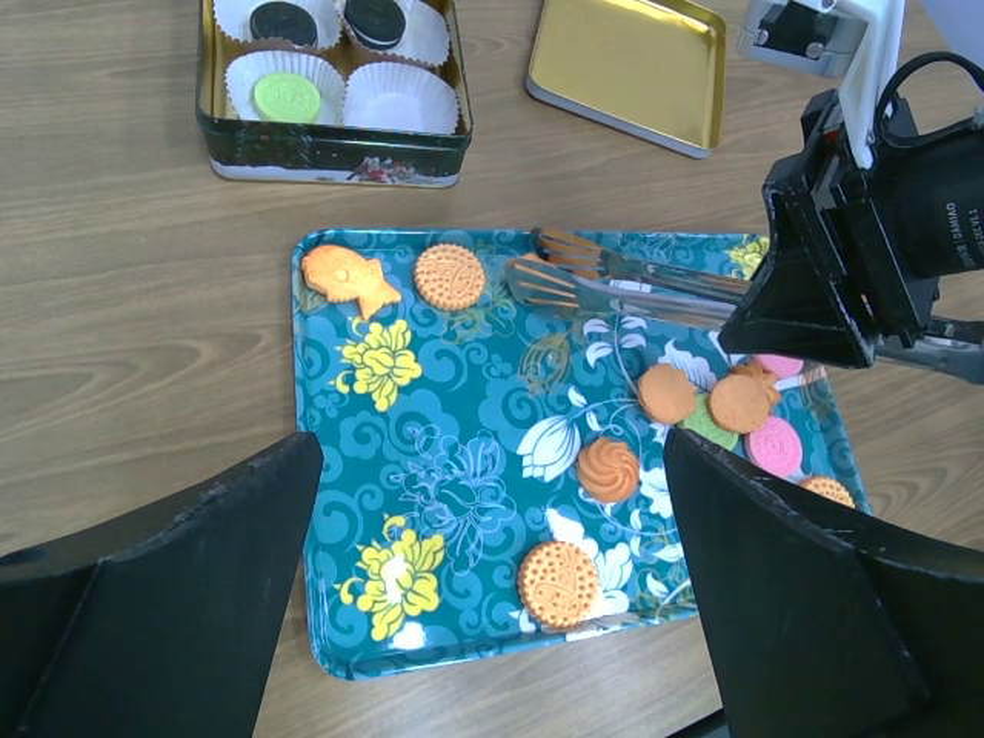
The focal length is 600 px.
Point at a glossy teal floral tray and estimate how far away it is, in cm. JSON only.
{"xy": [452, 422], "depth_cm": 37.3}
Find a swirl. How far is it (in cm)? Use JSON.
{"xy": [606, 465], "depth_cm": 37.5}
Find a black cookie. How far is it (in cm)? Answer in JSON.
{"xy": [385, 34], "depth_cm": 44.2}
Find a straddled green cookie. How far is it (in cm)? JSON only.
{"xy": [288, 99], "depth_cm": 40.7}
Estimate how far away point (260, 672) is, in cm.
11.2
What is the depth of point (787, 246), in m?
0.250
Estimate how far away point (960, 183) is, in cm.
20.6
